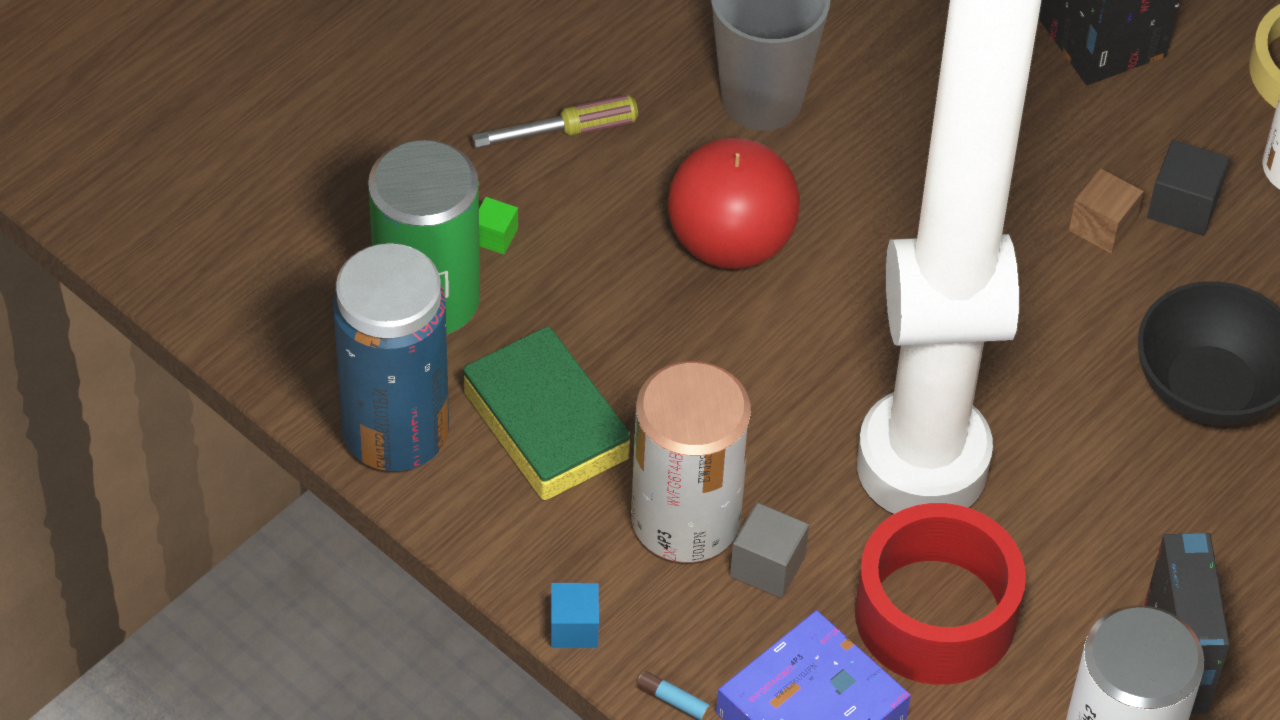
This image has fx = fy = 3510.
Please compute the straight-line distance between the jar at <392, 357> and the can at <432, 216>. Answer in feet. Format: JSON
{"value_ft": 0.4}
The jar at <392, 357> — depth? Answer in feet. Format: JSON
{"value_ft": 6.7}
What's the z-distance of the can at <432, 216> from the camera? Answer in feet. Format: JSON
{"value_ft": 6.9}
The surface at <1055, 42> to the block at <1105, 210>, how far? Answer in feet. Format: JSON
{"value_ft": 0.6}
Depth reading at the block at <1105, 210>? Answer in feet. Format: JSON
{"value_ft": 7.3}
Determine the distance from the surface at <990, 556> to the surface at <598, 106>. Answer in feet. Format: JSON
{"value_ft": 1.4}
